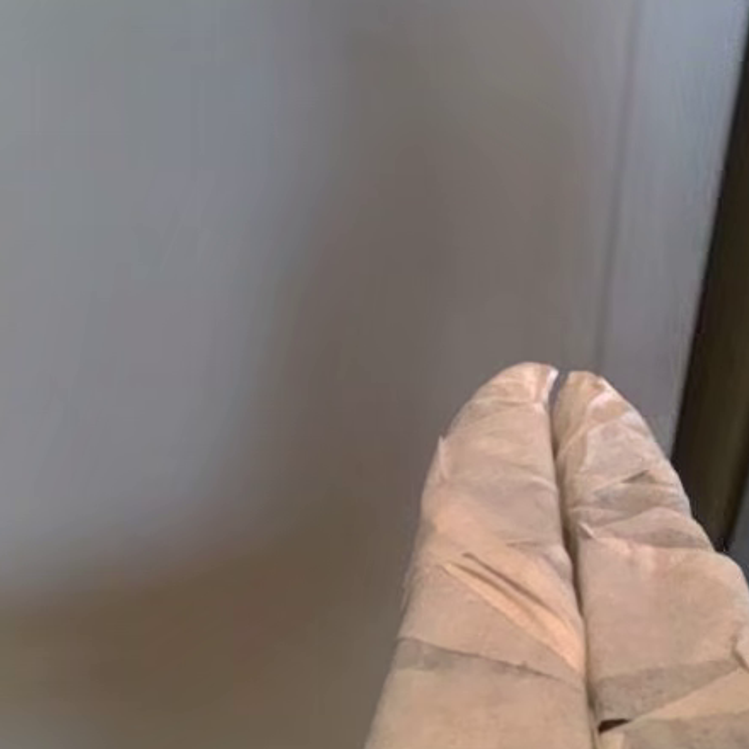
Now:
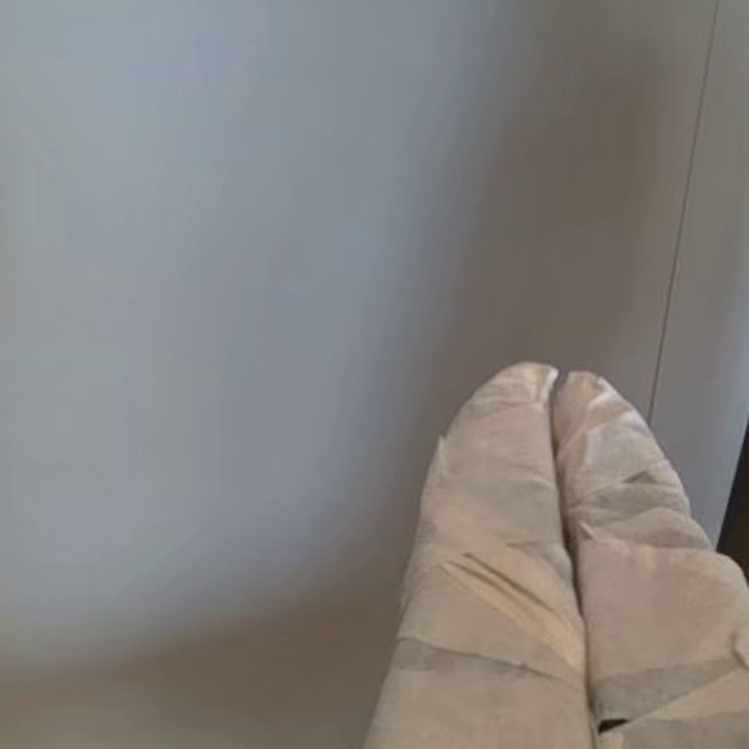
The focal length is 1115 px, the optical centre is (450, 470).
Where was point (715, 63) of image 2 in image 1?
out of view
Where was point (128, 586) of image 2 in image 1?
[105, 235]
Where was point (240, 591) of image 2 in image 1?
[218, 264]
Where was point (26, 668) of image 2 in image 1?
[4, 319]
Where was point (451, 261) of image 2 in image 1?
out of view
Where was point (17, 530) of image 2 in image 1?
out of view
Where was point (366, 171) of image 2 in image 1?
out of view
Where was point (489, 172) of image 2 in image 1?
out of view
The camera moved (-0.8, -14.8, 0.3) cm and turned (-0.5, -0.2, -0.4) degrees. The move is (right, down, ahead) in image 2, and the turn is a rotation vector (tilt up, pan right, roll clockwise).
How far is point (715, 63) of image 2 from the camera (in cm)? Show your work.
In image 1: out of view, so can't triangulate
Estimated depth ≈ 42.0 cm
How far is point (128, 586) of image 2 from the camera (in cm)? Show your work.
In image 1: (105, 235)
Lens distortion: small
Without the rotation = (105, 235) rotated by (0.5, 0.2, 0.4) degrees = (110, 223)
Shift in y = 223 - 586 = -363 px
Pixels from centre = 223 - 470 = -247 px
Depth = (focal length × move down - pixels from centre × move ahead) / shift = (1115 × (-14.8) - (-247) × 0.3) / (-363) = (-16502 - (-74.1)) / (-363) = -16427.9 / (-363) = 45.3 cm
